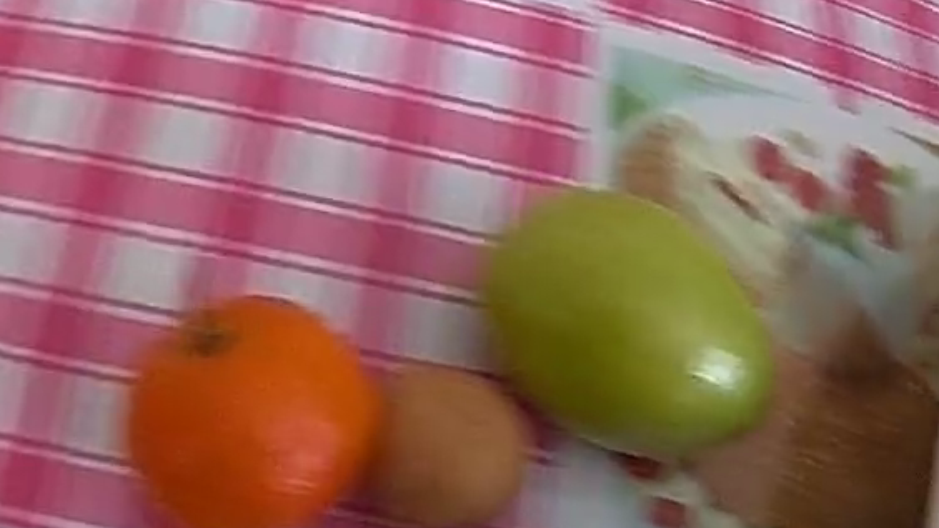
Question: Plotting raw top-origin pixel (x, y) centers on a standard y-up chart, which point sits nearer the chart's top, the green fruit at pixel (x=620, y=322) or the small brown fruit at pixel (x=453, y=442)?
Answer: the small brown fruit

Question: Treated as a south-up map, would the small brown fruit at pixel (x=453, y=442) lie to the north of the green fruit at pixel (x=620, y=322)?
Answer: yes

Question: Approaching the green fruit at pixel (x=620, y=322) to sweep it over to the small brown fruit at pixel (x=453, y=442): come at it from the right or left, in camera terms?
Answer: right

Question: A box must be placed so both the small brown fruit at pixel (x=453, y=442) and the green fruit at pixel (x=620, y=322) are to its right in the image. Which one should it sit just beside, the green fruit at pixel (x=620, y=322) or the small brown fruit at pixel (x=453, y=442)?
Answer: the small brown fruit

